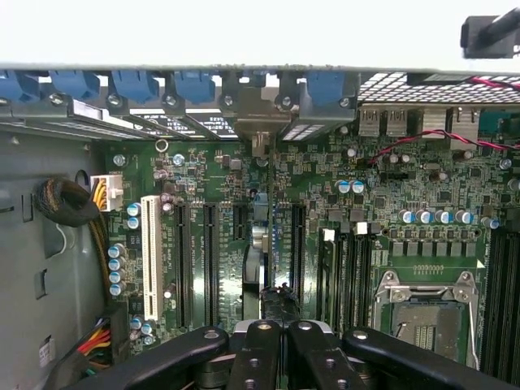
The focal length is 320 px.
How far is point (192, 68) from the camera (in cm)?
7.3
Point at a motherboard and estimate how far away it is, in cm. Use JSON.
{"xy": [382, 243], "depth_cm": 22.7}
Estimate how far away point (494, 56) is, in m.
0.072
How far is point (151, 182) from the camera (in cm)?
22.3
